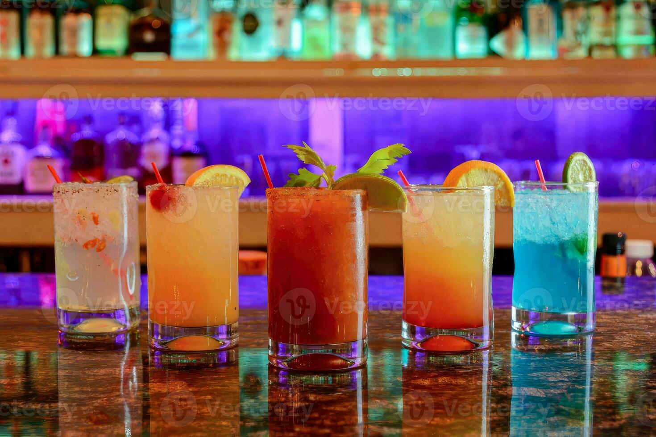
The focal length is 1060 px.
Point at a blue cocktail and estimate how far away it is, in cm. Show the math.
Pixel: (554, 257)
Edges: (552, 335), (557, 183)
Size in the image = √((557 - 552)² + (335 - 183)²) = 152 px
Actual size ≈ 13.9 cm
Depth = focal length · actual size / size in the image = 1060 · 13.9 / 152 = 96.9 cm
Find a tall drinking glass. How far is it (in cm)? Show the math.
Pixel: (317, 278)
Edges: (316, 188), (319, 369)
Size in the image = √((319 - 316)² + (369 - 188)²) = 181 px
Actual size ≈ 14.5 cm
Depth = focal length · actual size / size in the image = 1060 · 14.5 / 181 = 84.9 cm
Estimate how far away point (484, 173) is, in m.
0.93
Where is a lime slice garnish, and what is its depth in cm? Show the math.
Pixel: (376, 191)
Edges: (341, 177), (407, 204)
Size in the image = √((407 - 341)² + (204 - 177)²) = 71 px
Actual size ≈ 5.8 cm
Depth = focal length · actual size / size in the image = 1060 · 5.8 / 71 = 86.6 cm
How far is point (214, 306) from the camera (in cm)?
90.8
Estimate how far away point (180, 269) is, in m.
0.92
